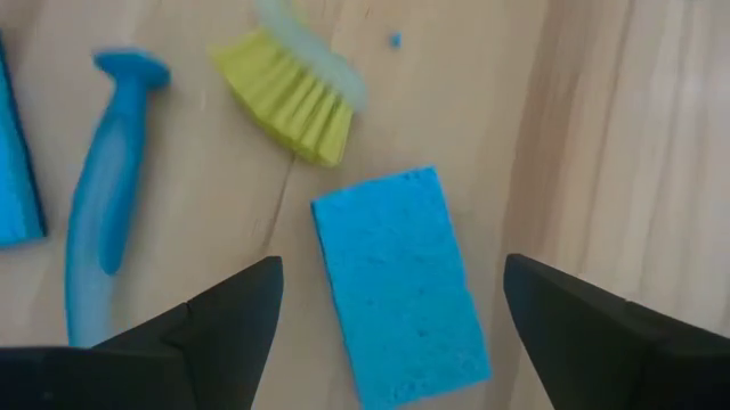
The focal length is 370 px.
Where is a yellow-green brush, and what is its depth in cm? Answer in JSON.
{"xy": [295, 98], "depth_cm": 15.5}
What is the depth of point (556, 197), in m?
0.201
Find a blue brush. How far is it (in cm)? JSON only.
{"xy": [108, 205], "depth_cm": 15.2}
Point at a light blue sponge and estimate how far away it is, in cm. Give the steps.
Location: (400, 285)
Endpoints: (336, 306), (464, 273)
Size in the image = √((464 − 336)² + (306 − 273)²) = 132 px
True size ≈ 6.1 cm
Distance from the camera = focal length × true size / size in the image = 370 × 6.1 / 132 = 17.1 cm
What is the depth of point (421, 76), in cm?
19.7
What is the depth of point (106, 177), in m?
0.152
